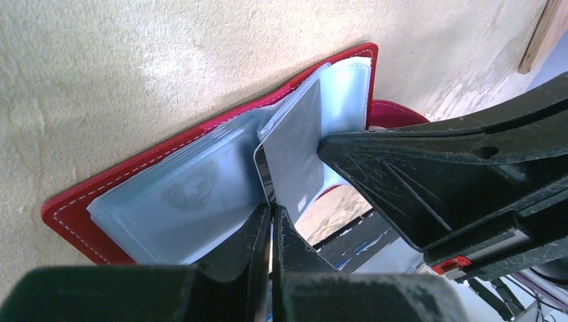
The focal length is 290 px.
Query: Give me the side offset to the small red card holder near (65, 216), measured from the fingertips. Round it.
Result: 7 cm left
Query: Could you estimate how far the small red card holder near (65, 216) is from the camera? Round it.
Result: around 9 cm
